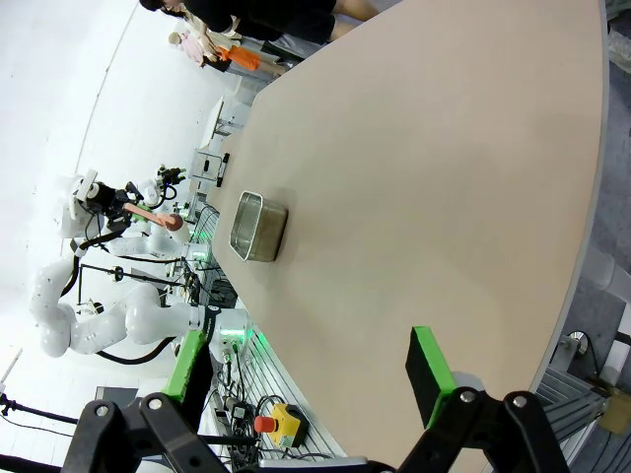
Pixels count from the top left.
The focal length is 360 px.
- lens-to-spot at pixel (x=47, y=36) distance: 3.23m.
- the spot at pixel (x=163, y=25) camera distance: 3.99m.
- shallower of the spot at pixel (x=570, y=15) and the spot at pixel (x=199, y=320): The spot at pixel (x=570, y=15).
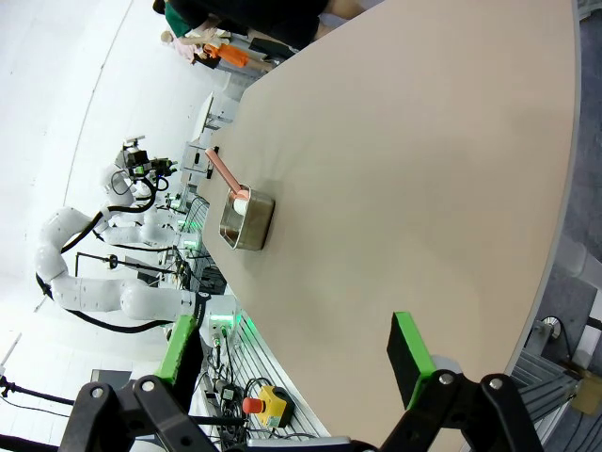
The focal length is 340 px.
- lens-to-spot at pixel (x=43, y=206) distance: 3.75m.
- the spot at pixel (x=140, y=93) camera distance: 4.14m.
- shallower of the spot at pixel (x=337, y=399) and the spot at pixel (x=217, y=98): The spot at pixel (x=337, y=399).
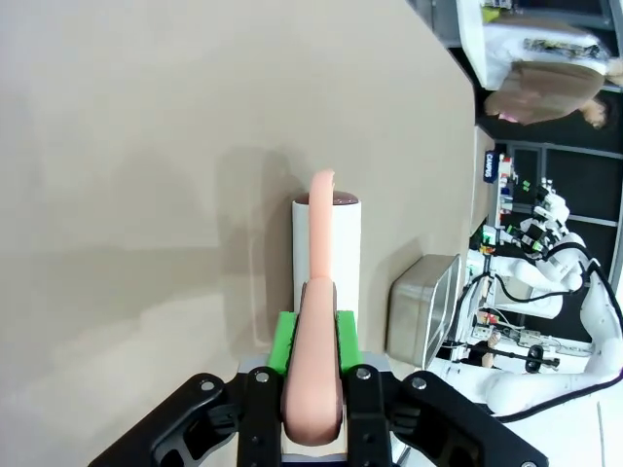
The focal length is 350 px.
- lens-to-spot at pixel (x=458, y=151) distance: 0.70m.
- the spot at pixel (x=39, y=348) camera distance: 0.10m.
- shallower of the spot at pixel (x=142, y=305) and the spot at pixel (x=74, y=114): The spot at pixel (x=74, y=114).
